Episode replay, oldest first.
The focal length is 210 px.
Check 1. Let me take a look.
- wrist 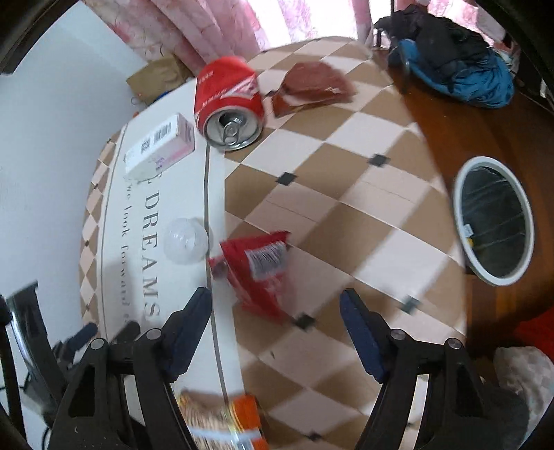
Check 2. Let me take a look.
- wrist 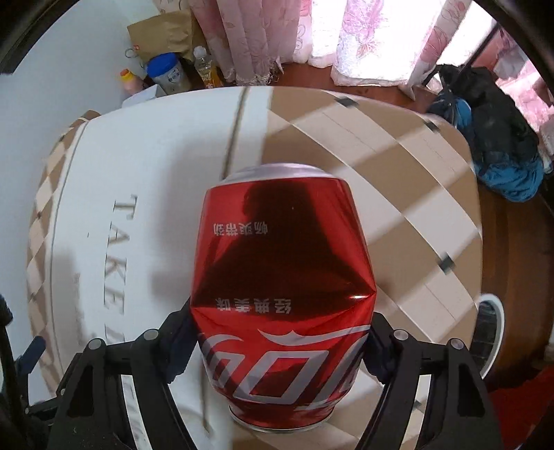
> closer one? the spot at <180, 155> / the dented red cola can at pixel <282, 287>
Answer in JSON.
{"result": "dented red cola can at pixel <282, 287>"}
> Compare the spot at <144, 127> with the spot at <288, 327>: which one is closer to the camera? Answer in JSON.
{"result": "spot at <288, 327>"}
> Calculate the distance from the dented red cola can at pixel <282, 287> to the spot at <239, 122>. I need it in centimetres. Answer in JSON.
{"result_cm": 12.4}
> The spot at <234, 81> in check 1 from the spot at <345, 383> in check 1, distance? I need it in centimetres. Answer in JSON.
{"result_cm": 27.8}
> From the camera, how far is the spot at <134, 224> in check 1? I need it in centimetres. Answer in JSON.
{"result_cm": 23.6}
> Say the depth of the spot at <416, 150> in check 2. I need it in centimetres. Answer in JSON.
{"result_cm": 12.7}
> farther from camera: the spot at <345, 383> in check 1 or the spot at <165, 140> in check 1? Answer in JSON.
{"result": "spot at <165, 140> in check 1"}
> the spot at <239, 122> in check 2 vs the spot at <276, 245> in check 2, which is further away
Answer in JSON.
{"result": "spot at <239, 122> in check 2"}
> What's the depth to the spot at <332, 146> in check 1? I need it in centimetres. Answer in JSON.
{"result_cm": 17.2}
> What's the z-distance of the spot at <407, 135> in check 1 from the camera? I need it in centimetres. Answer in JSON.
{"result_cm": 15.1}
